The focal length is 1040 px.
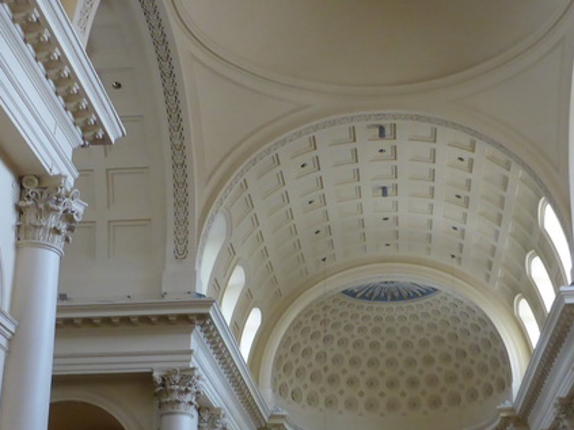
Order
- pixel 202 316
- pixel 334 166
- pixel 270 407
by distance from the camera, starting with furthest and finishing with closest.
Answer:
pixel 270 407, pixel 334 166, pixel 202 316

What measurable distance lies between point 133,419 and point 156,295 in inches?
101

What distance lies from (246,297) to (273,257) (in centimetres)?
128

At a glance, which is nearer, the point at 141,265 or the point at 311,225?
the point at 141,265

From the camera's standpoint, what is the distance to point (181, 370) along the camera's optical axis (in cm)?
2057

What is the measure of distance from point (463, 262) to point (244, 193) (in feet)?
26.5

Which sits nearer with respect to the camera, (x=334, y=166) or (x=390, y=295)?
(x=334, y=166)

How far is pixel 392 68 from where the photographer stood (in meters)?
22.4

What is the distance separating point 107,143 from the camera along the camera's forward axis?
14.1m

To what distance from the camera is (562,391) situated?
22.2 m

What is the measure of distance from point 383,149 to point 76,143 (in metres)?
11.9

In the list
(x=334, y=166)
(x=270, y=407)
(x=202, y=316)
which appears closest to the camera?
(x=202, y=316)

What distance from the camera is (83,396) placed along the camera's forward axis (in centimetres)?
2143

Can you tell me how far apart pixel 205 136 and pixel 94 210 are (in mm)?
2723

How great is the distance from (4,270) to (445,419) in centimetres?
2383

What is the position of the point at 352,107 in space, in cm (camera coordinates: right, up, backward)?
(143, 232, -2263)

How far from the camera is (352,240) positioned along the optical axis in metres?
28.8

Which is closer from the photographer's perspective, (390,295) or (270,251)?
(270,251)

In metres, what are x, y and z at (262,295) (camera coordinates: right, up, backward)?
(-0.64, -2.19, -28.40)

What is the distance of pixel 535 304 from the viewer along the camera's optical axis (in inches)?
1036

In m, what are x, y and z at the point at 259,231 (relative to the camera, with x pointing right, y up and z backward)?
(-0.64, -0.41, -25.60)

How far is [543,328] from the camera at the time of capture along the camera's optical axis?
915 inches

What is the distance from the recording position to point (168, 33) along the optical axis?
19684 millimetres
